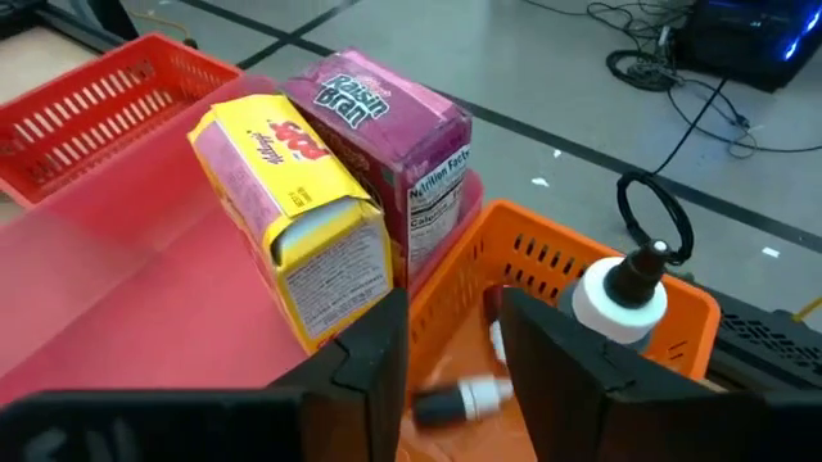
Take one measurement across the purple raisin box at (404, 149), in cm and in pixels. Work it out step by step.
True span ≈ 8.9 cm
Endpoints: (345, 52), (452, 229)
Span in the image = √((452 - 345)² + (229 - 52)²) = 207 px
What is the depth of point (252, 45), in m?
2.040
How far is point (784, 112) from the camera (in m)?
1.680
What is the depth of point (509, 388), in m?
0.210
